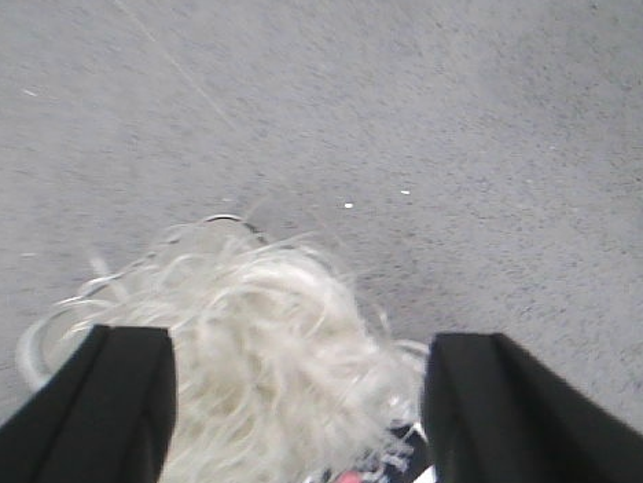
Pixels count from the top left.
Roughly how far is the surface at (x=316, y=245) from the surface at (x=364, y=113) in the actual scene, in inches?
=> 4.6
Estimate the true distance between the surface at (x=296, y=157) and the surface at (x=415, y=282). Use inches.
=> 4.6
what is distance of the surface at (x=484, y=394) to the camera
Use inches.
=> 3.8
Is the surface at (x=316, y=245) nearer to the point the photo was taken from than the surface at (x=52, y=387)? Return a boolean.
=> False
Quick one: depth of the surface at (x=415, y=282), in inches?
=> 17.0
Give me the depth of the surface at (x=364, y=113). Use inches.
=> 19.3
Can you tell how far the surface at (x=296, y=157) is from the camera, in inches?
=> 18.2
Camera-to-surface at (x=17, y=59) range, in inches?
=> 18.1
